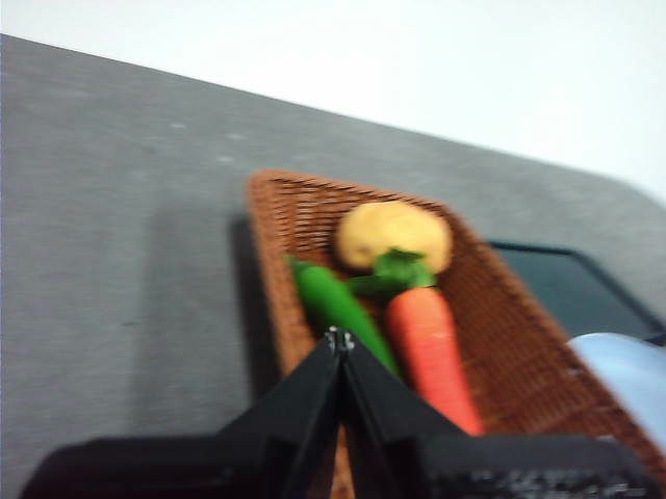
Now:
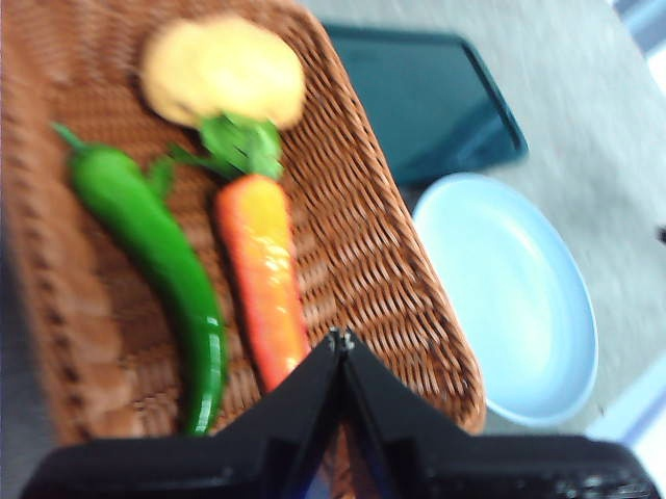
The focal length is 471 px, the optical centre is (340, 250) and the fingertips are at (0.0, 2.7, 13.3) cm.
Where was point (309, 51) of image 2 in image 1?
[453, 228]
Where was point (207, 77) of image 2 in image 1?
[381, 228]
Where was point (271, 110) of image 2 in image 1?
[426, 251]
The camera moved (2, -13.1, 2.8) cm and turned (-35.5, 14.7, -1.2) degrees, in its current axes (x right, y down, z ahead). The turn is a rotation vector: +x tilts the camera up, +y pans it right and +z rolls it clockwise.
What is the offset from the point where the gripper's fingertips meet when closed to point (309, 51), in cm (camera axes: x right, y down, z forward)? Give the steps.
In image 1: (453, 228)
Lens distortion: small
With the camera's turn undone = (453, 228) rotated by (35.5, -14.7, 1.2) degrees = (343, -113)
Parallax in y = -113 - 51 = -164 px
Pixels from centre = -113 - 250 = -363 px
Depth = (focal length × move down - pixels from centre × move ahead) / parallax = (471 × (-13.1) - (-363) × 2.8) / (-164) = (-6170.1 - (-1016.4)) / (-164) = -5153.7 / (-164) = 31.4 cm
Right of the camera = (x - centre x) × depth / focal length = (309 - 340) × 31.4 / 471 = -2.1 cm
Down from the camera = (y - centre y) × depth / focal length = (51 - 250) × 31.4 / 471 = -13.3 cm
Offset = (right, down, depth) - fingertips = (-2.1, -13.3, 31.4) - (0.0, 2.7, 13.3) = (-2.1, -16.0, 18.1) cm
Would closing now pinch that exact spot? no
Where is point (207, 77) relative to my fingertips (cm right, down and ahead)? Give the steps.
In image 1: (381, 228)
Lens distortion: small
With the camera's turn undone = (381, 228) rotated by (35.5, -14.7, 1.2) degrees = (254, -125)
Parallax in y = -125 - 77 = -202 px
Pixels from centre = -125 - 250 = -375 px
Depth = (focal length × move down - pixels from centre × move ahead) / parallax = (471 × (-13.1) - (-375) × 2.8) / (-202) = (-6170.1 - (-1050)) / (-202) = -5120.1 / (-202) = 25.3 cm
Right of the camera = (x - centre x) × depth / focal length = (207 - 340) × 25.3 / 471 = -7.1 cm
Down from the camera = (y - centre y) × depth / focal length = (77 - 250) × 25.3 / 471 = -9.3 cm
Offset = (right, down, depth) - fingertips = (-7.1, -9.3, 25.3) - (0.0, 2.7, 13.3) = (-7.1, -12.0, 12.0) cm
Would closing now pinch that exact spot? no
